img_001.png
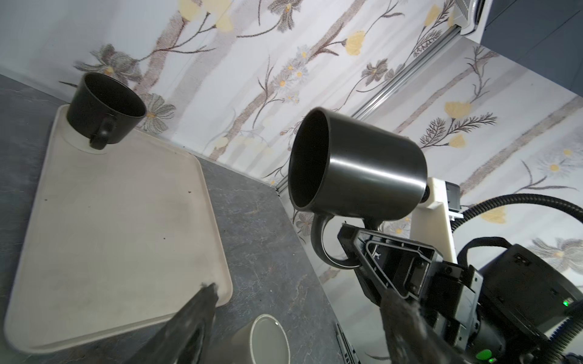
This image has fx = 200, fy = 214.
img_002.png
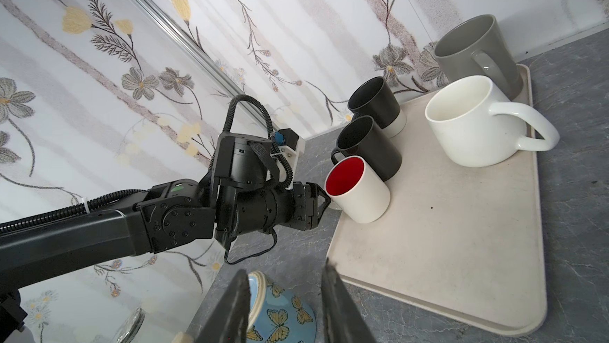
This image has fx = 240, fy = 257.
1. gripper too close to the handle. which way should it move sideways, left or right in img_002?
left
